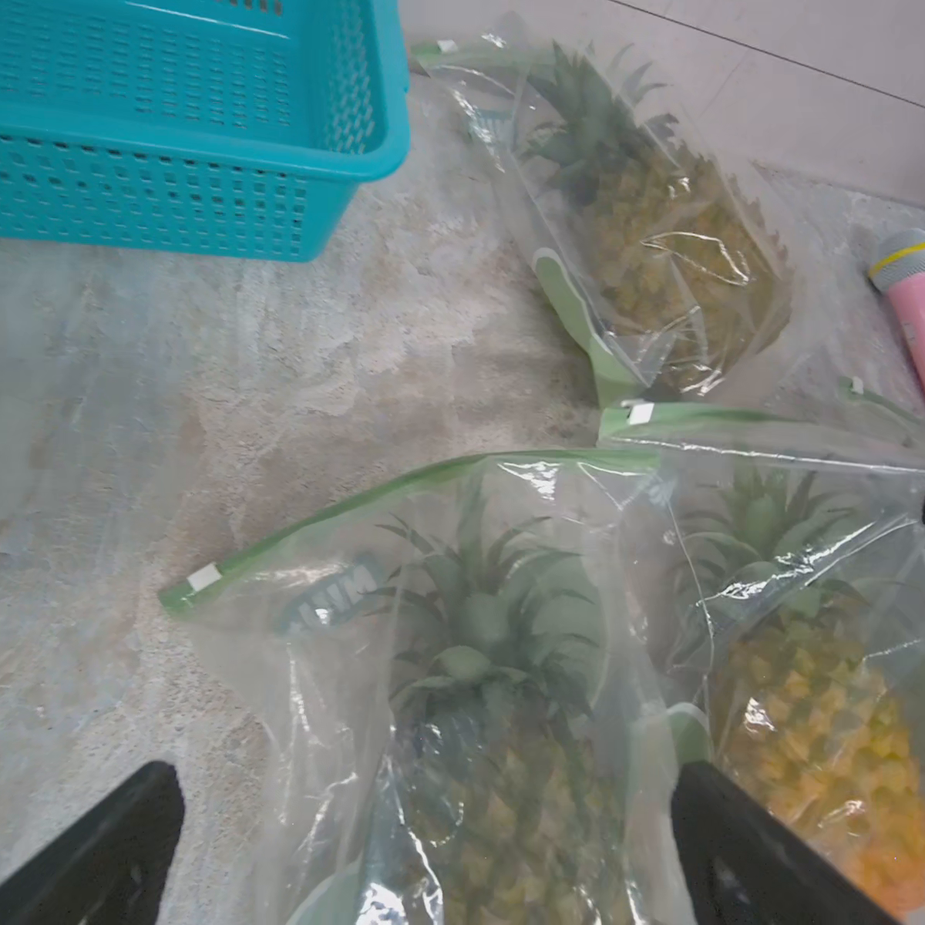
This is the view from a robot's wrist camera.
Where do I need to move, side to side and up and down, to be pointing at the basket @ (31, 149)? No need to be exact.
Just 17 cm to the left and 11 cm up.

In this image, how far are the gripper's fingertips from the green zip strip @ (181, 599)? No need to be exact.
roughly 20 cm

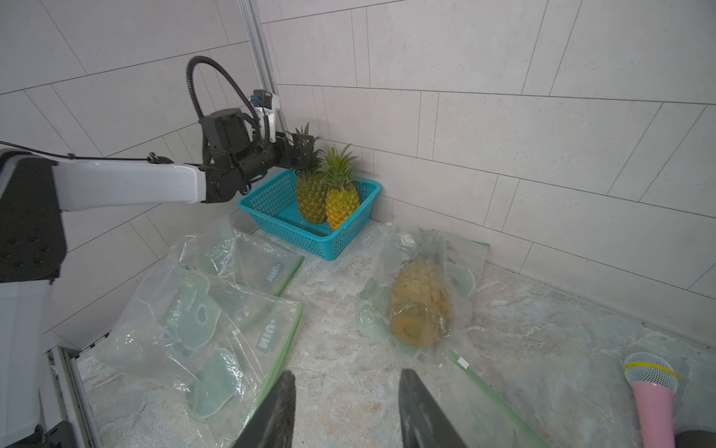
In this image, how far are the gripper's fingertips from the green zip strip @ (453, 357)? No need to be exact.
roughly 42 cm

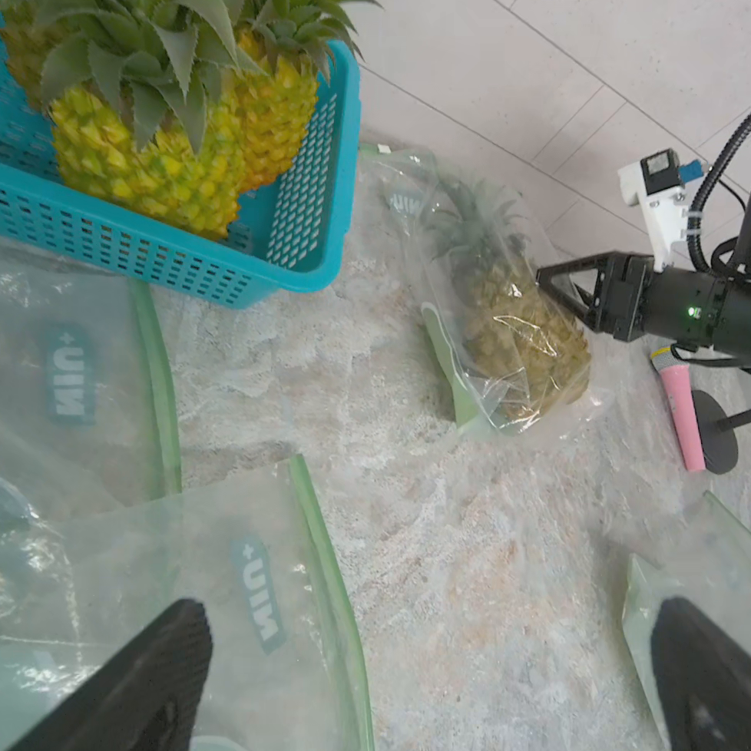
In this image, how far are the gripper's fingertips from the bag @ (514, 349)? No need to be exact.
roughly 36 cm

